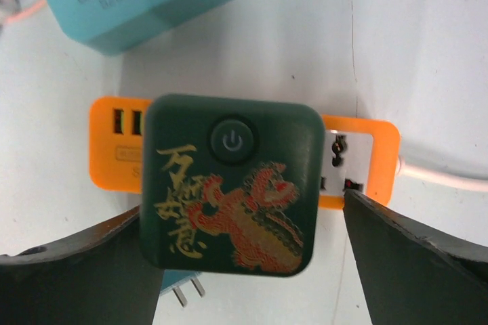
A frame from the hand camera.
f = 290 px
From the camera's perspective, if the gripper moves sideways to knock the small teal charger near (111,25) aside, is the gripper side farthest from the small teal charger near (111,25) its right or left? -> right
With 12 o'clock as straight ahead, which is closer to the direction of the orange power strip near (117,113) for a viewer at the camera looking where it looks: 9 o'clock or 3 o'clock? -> 9 o'clock
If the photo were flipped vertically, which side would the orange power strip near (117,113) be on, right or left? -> left
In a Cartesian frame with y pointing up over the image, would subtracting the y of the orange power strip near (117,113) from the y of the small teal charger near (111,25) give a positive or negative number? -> positive
